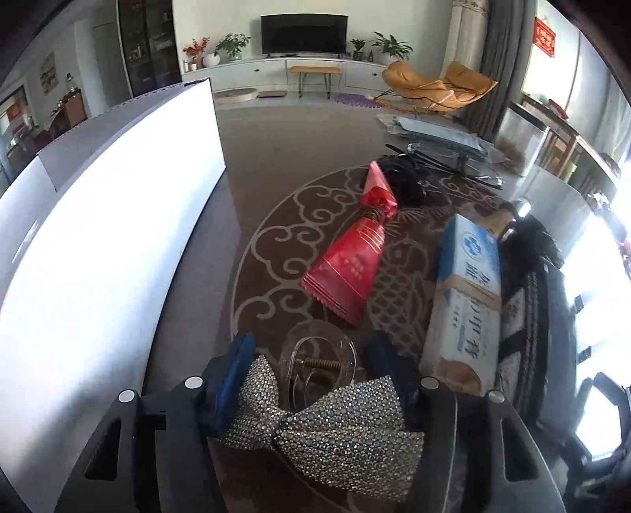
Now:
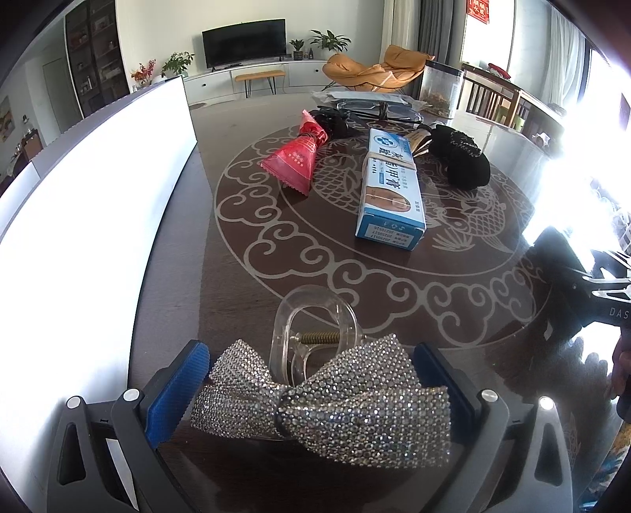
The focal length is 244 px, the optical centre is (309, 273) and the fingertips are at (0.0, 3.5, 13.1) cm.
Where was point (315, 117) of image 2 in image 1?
[386, 174]
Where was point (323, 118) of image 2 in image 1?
[395, 176]
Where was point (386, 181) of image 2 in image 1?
[465, 345]
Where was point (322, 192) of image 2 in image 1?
[378, 321]
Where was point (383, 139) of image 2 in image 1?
[471, 242]
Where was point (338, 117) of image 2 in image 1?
[413, 176]
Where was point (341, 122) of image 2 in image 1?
[416, 186]
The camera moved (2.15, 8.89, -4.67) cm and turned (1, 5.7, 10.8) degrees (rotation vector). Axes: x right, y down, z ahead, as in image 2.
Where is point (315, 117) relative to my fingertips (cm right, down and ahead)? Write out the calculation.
In image 1: (386, 174)
Lens distortion: too large to triangulate
Depth by eye ~ 23.4 cm
Right of the camera ~ 0.6 cm
Down from the camera ~ -17.7 cm
Offset = (right, down, depth) - fingertips = (0.6, -17.7, 23.4) - (0.0, 3.5, 13.1) = (0.6, -21.2, 10.3) cm
If I closed now, would that point be between the fingertips? no
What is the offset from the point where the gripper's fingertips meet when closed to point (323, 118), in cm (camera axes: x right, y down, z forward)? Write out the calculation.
In image 1: (395, 176)
Lens distortion: too large to triangulate
Depth by eye ~ 23.6 cm
Right of the camera ~ 1.6 cm
Down from the camera ~ -17.7 cm
Offset = (right, down, depth) - fingertips = (1.6, -17.7, 23.6) - (0.0, 3.5, 13.1) = (1.6, -21.2, 10.5) cm
If I closed now, would that point be between the fingertips? no
